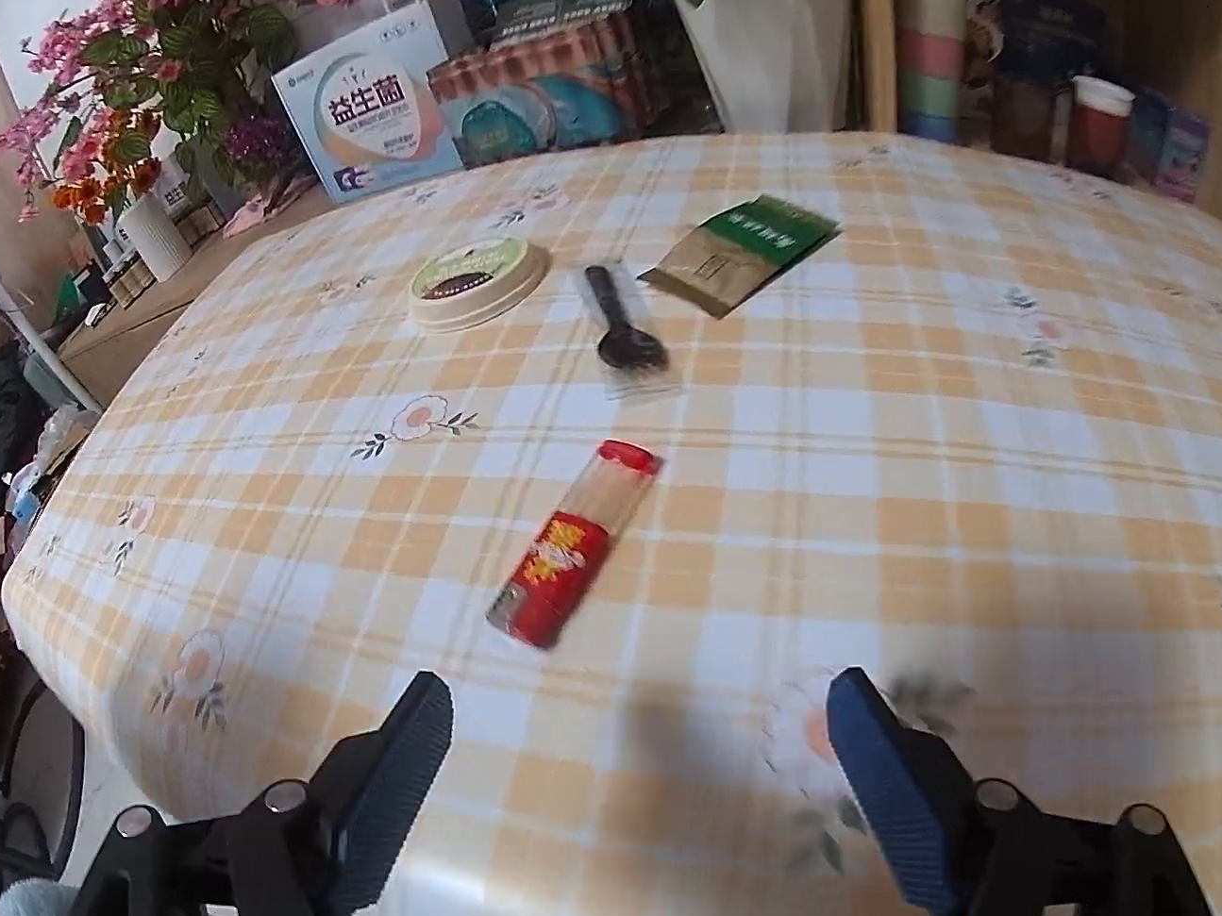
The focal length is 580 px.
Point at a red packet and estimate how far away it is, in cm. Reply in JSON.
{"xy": [571, 543], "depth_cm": 19.8}
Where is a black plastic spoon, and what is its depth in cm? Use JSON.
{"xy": [627, 331], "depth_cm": 27.1}
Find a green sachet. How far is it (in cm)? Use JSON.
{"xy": [741, 251], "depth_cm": 28.3}
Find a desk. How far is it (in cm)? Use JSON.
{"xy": [972, 491], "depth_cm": 19.0}
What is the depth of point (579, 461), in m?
0.232
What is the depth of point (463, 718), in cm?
17.8
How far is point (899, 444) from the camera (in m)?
0.207
